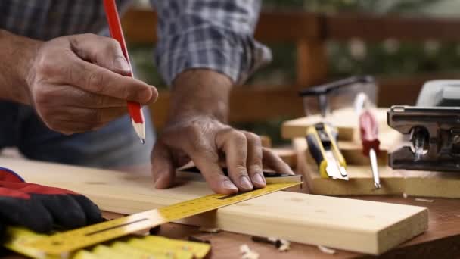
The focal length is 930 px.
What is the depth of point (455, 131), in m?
1.369
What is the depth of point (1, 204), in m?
1.185
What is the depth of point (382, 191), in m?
1.429
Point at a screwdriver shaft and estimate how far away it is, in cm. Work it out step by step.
Position in the image: (374, 168)
Opposite edges: (371, 148), (377, 188)
Apparent size = sqrt((377 - 371)**2 + (188 - 148)**2) = 40 px
Physical size ~ 6.3 cm
Depth = focal length * physical size / apparent size = 930 * 6.3 / 40 = 146.5 cm
